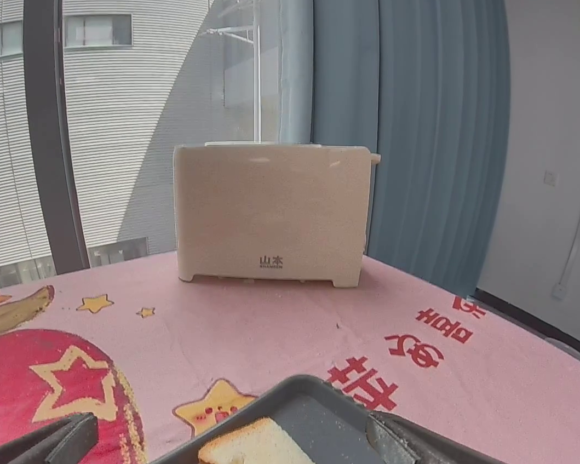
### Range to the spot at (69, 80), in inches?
Approximately 19.7 inches.

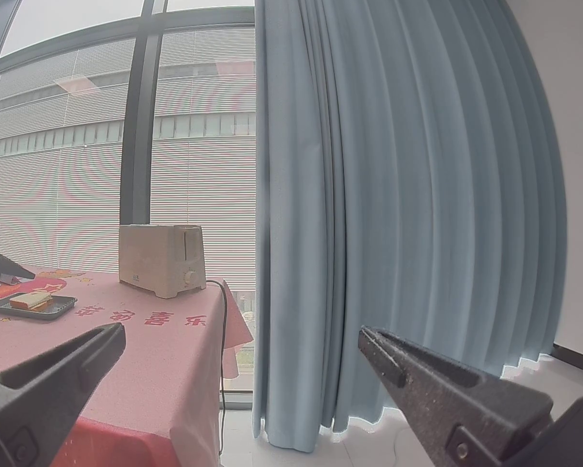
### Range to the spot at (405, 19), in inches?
Approximately 37.3 inches.

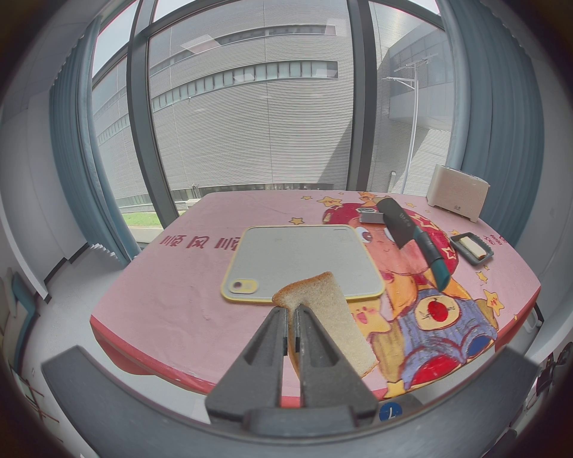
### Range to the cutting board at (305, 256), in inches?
Approximately 11.1 inches.

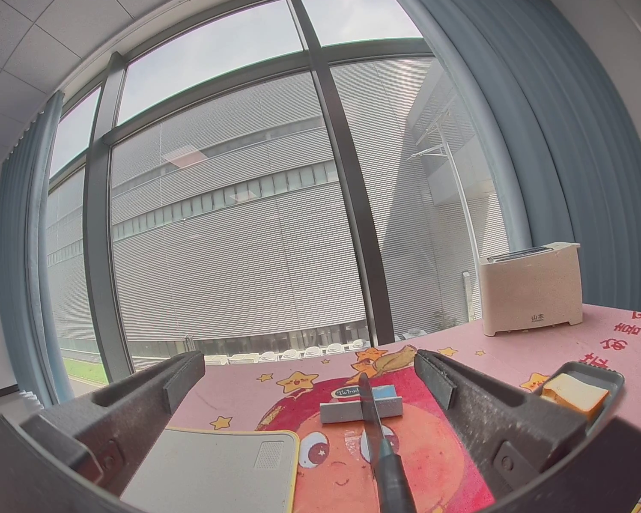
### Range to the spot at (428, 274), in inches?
Approximately 33.9 inches.

